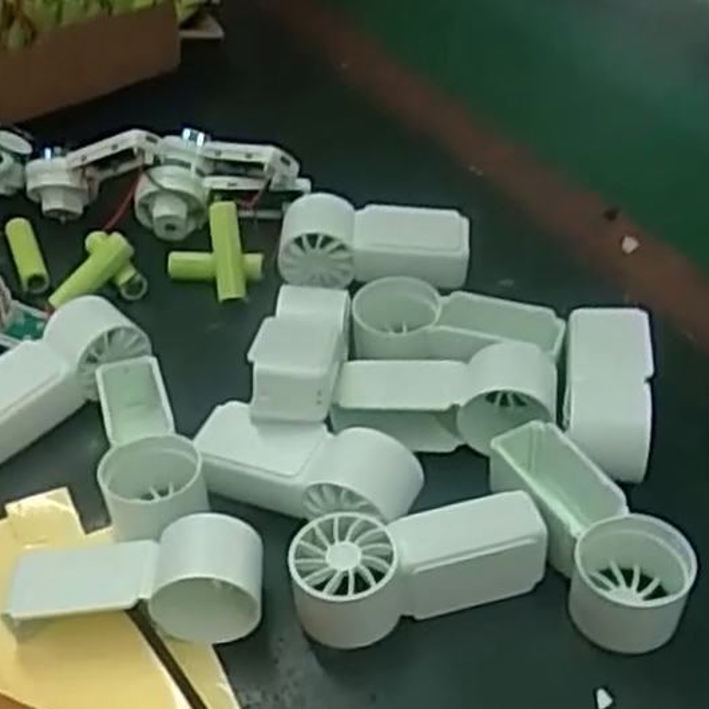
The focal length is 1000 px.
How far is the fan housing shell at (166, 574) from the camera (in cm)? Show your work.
Opposite edges: (13, 566), (261, 595)
Physical size ≈ 9.3 cm
Apparent size = √((261 − 13)² + (595 − 566)²) = 250 px
Depth = focal length × physical size / apparent size = 1000 × 9.3 / 250 = 37.2 cm
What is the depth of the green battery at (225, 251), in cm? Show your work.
Opposite edges: (220, 201), (233, 300)
Physical size ≈ 5.1 cm
Apparent size = √((233 − 220)² + (300 − 201)²) = 100 px
Depth = focal length × physical size / apparent size = 1000 × 5.1 / 100 = 51.0 cm
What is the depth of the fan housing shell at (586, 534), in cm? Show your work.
Opposite edges: (527, 422), (664, 645)
Physical size ≈ 9.8 cm
Apparent size = √((664 − 527)² + (645 − 422)²) = 262 px
Depth = focal length × physical size / apparent size = 1000 × 9.8 / 262 = 37.4 cm
